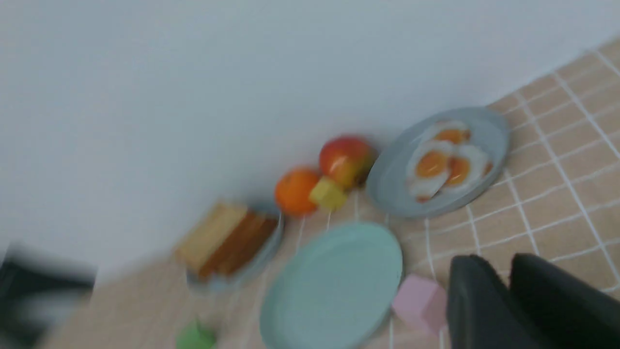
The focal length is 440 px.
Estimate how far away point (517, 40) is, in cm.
54.0
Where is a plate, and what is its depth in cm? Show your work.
Location: (390, 198)
Opposite edges: (370, 199), (509, 129)
Size in pixels = √((509 − 370)² + (199 − 129)²) = 156 px
Real size ≈ 18.1 cm
Distance = focal length × real size / size in pixels = 440 × 18.1 / 156 = 51.1 cm
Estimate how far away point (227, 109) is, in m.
0.669
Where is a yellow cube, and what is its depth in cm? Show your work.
Location: (328, 195)
Opposite edges: (321, 207), (336, 184)
Size in pixels = √((336 − 321)² + (207 − 184)²) = 27 px
Real size ≈ 3.9 cm
Distance = focal length × real size / size in pixels = 440 × 3.9 / 27 = 63.6 cm
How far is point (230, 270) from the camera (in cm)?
61.0
